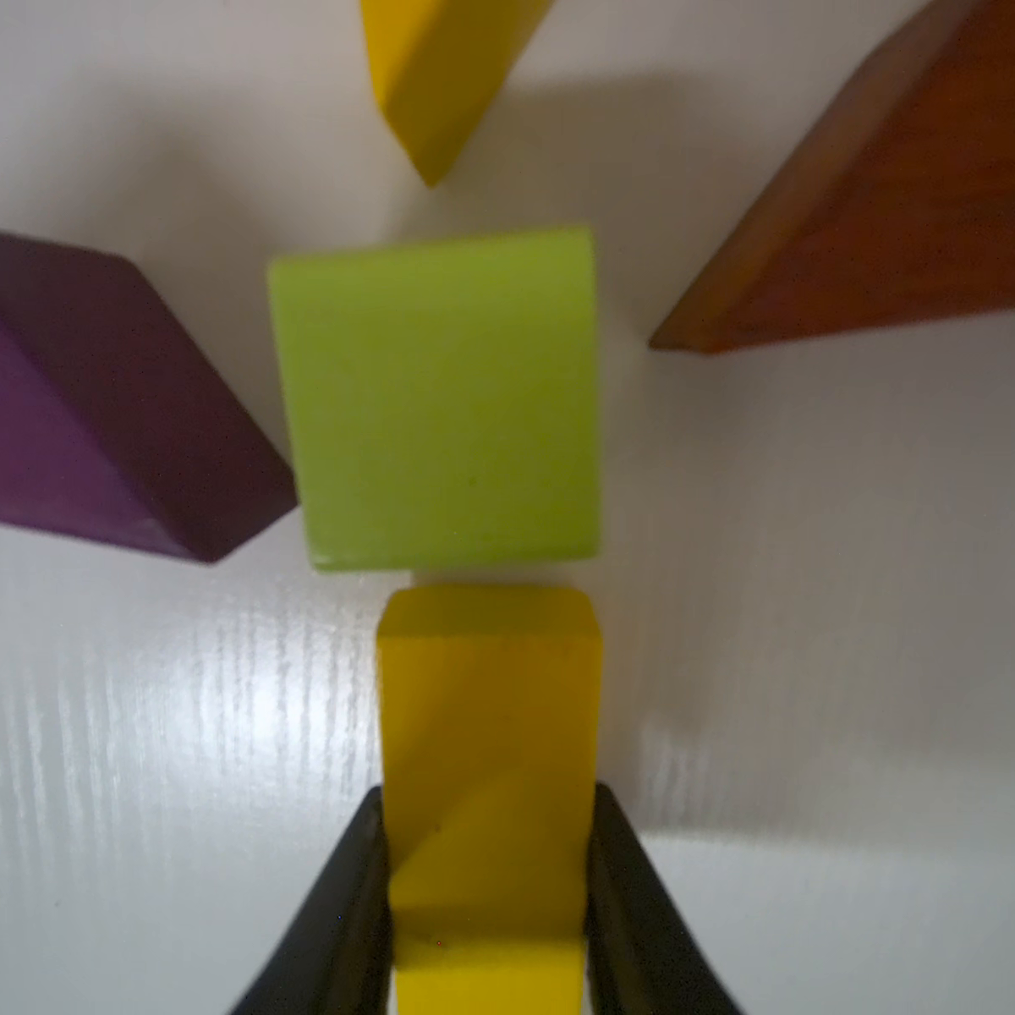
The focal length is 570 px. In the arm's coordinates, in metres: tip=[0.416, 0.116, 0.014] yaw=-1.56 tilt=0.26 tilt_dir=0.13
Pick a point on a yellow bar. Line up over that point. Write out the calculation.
Yellow bar: at (455, 805)
Spot straight below the gripper: (484, 821)
Gap right in the picture ≈ -0.003 m
Gap up in the picture ≈ 0.016 m
Picture right, in the arm's axes = (cos(yaw), sin(yaw)) = (cos(-1.56), sin(-1.56)) = (0.011, -1.000)
Picture up, in the arm's axes = (-sin(yaw), cos(yaw)) = (1.000, 0.011)
Move = gap right × picture right + gap up × picture up = -0.003 × (0.011, -1.000) + 0.016 × (1.000, 0.011) = (0.016, 0.003) m
Goal = tip + move = (0.416, 0.116) + (0.016, 0.003) = (0.432, 0.119) m
Distance to move = √(0.016² + 0.003²) = 0.016 m
Already lined up (within 0.02 m)? 0.016 < 0.02, so yes
